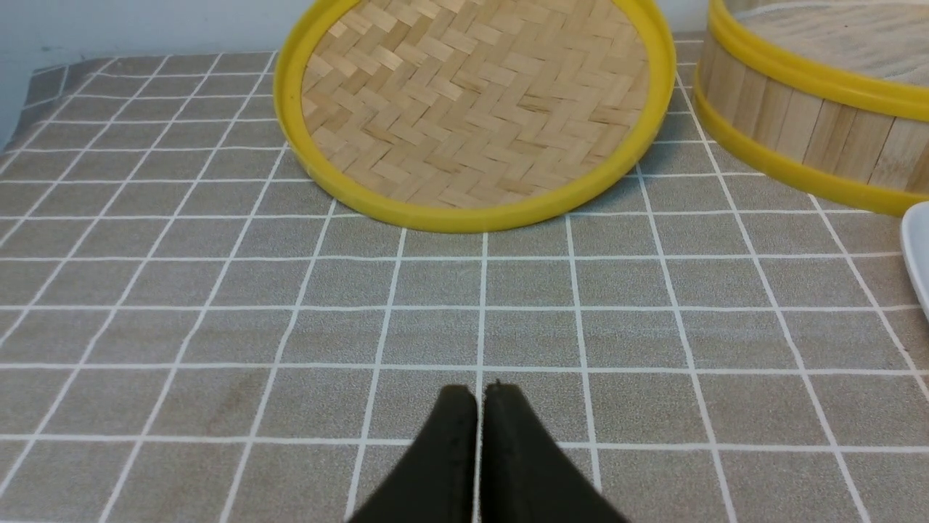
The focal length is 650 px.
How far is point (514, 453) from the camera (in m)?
0.089
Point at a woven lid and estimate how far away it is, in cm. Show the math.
Pixel: (475, 108)
Edges: (277, 116), (664, 116)
Apparent size = 664 − 277 = 387 px
Physical size ≈ 22.6 cm
Depth = focal length × physical size ÷ apparent size = 650 × 22.6 ÷ 387 = 38.0 cm
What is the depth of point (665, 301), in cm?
30.9
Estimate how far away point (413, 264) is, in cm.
33.3
